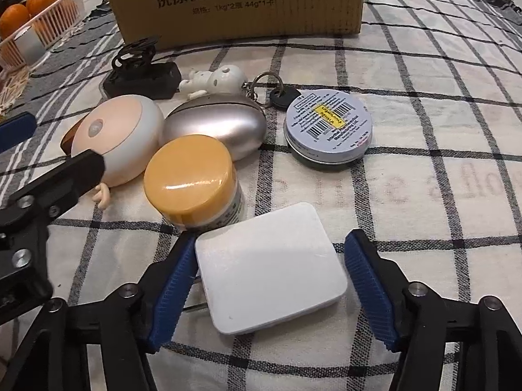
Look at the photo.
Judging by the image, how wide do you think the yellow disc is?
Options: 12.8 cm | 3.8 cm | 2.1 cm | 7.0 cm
3.8 cm
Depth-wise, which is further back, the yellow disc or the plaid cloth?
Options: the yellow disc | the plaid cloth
the plaid cloth
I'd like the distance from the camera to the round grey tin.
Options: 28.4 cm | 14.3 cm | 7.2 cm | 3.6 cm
14.3 cm
